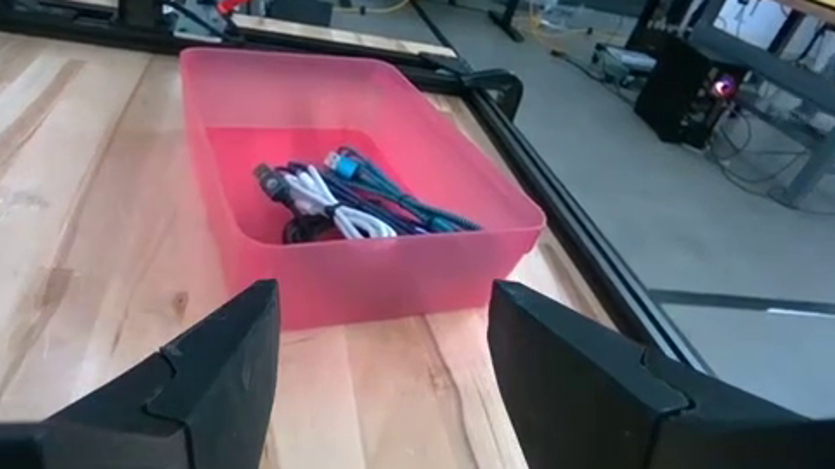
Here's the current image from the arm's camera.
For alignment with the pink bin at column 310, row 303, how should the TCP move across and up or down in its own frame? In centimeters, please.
2.8 cm to the left; 9.2 cm down
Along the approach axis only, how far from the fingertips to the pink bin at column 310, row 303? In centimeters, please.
16.9 cm
